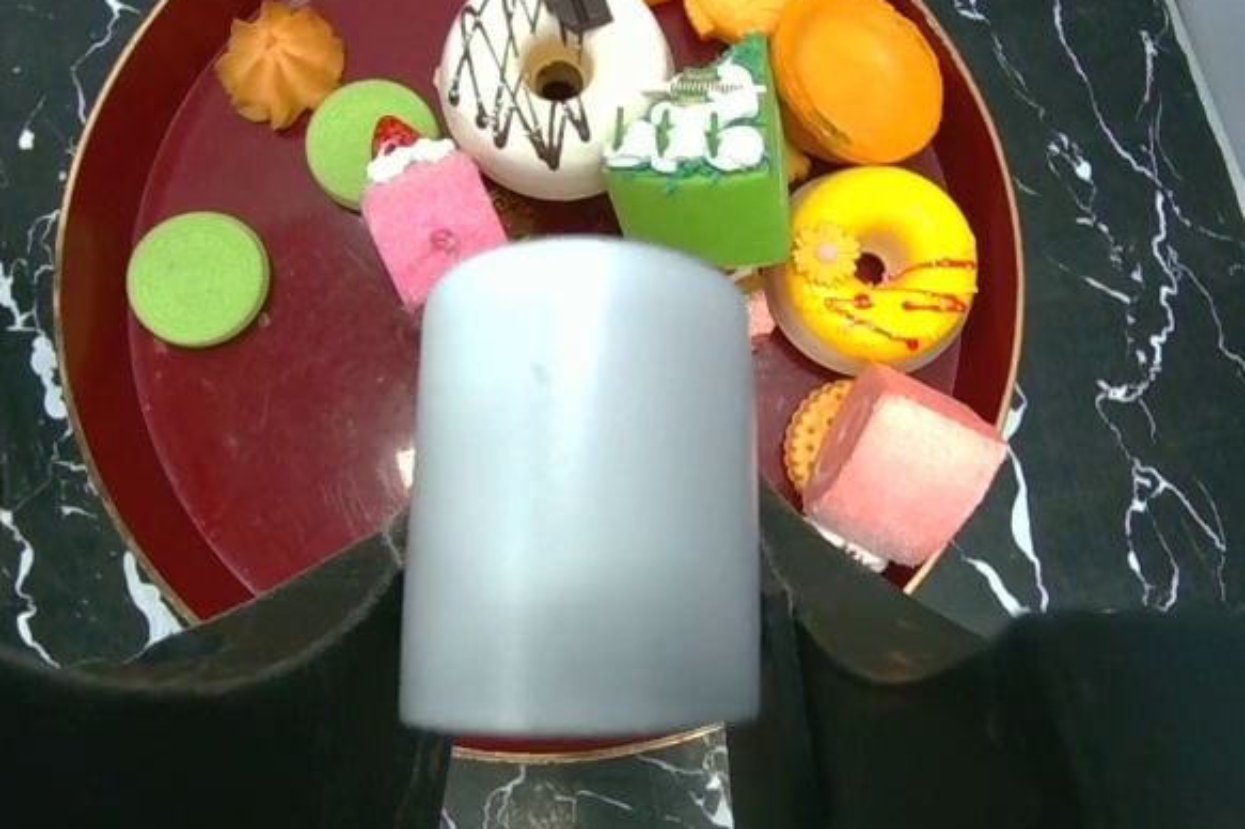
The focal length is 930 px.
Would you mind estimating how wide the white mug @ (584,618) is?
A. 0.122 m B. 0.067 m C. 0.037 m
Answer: C
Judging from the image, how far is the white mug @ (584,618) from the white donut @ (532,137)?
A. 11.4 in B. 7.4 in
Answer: B
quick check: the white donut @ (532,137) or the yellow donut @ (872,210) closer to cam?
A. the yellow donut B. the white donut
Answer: B
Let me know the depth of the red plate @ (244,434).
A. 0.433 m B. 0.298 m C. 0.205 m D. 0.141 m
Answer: B
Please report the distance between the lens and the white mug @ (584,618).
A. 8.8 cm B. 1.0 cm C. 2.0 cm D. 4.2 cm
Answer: A
